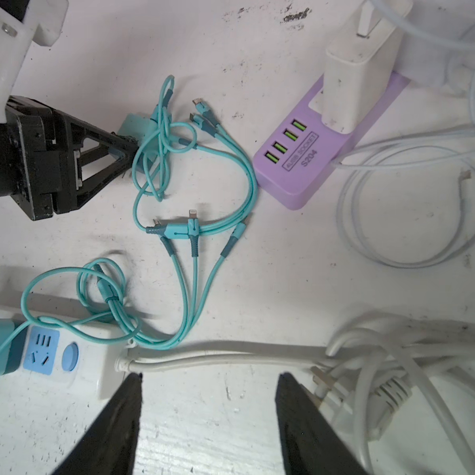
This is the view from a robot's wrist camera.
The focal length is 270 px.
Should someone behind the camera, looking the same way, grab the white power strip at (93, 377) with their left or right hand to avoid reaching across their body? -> left
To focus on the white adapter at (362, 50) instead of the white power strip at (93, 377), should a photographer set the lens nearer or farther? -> nearer
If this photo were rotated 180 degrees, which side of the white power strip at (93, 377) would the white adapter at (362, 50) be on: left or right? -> left
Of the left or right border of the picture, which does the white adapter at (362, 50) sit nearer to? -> right
